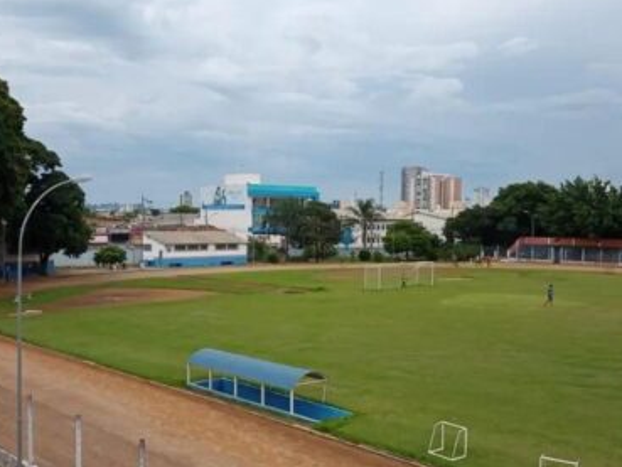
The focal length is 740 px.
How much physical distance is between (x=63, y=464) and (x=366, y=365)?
42.6 feet

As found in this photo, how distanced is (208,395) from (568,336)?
58.3ft

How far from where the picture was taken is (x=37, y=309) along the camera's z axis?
43593 mm

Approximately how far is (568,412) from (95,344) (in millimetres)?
19434

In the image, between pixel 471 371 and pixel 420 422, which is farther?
pixel 471 371

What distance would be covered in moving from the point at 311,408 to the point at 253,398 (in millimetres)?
2245

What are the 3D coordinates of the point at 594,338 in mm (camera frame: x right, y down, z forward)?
(12338, 4573, 32129)

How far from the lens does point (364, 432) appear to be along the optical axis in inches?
713

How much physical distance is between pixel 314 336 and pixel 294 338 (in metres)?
1.04

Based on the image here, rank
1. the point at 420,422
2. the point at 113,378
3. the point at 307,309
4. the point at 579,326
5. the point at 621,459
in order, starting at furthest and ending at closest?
the point at 307,309
the point at 579,326
the point at 113,378
the point at 420,422
the point at 621,459

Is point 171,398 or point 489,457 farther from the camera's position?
point 171,398

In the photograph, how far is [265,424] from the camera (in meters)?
19.4

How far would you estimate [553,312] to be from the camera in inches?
1614

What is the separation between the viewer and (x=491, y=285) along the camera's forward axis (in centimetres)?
5892

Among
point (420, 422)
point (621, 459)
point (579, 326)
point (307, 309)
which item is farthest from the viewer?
point (307, 309)

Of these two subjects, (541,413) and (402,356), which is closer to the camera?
(541,413)

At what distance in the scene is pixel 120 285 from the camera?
2334 inches

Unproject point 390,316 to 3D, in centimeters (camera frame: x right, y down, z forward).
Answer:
(428, 449, 3985)

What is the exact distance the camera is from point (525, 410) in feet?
65.4

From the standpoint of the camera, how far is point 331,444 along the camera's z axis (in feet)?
57.7

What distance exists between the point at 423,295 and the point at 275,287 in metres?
13.1

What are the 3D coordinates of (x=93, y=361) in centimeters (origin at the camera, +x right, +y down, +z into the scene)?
(-803, 474, 2705)

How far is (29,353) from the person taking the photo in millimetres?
29026
